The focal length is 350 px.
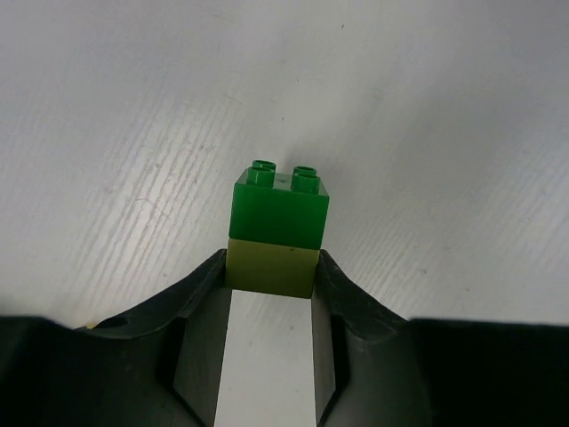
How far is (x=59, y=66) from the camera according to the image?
6.41 inches

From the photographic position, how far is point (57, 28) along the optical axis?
0.16 meters

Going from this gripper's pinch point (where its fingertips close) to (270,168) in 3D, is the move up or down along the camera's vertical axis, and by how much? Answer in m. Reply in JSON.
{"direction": "up", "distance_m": 0.035}

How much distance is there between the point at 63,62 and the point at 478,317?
245mm

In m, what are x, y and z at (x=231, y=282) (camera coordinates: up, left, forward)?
(-0.022, 0.017, 0.123)

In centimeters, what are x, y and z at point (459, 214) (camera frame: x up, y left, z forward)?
(0.2, -9.0, 17.3)

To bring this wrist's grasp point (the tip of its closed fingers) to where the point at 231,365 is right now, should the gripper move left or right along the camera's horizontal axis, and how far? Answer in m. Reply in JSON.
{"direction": "left", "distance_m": 0.022}

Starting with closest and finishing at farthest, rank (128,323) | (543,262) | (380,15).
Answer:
(128,323) → (380,15) → (543,262)

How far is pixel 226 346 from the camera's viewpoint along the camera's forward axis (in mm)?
189

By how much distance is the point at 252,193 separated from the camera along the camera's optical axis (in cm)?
11.2

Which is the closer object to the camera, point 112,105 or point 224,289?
point 224,289

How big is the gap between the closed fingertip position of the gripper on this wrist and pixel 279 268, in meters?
0.03

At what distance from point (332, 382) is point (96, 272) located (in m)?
0.16

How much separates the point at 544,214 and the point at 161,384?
0.630 ft

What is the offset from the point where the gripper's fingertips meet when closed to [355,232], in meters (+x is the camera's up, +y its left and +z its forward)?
(0.010, -0.043, 0.026)

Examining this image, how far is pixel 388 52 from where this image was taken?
16.0 cm

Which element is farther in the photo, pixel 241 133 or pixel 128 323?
pixel 241 133

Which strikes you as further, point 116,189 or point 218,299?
point 116,189

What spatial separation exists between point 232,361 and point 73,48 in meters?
0.18

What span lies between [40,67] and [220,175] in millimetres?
99

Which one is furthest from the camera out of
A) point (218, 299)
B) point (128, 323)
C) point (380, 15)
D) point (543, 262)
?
point (543, 262)

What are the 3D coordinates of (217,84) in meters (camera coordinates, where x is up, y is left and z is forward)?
(0.064, 0.030, 0.163)

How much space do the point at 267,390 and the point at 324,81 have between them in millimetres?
166

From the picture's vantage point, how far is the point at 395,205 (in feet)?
0.57

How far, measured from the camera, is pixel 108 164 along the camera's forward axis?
0.562 feet

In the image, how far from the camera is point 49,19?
0.16 metres

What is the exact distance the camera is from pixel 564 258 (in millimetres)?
177
